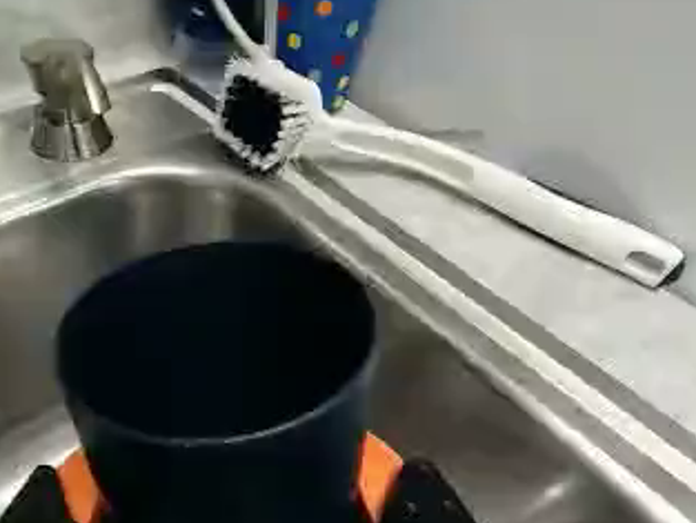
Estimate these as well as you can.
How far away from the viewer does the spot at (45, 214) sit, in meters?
Close to 0.298 meters.

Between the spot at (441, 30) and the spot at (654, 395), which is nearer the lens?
The spot at (654, 395) sits closer.

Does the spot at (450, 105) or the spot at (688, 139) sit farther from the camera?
That's the spot at (450, 105).

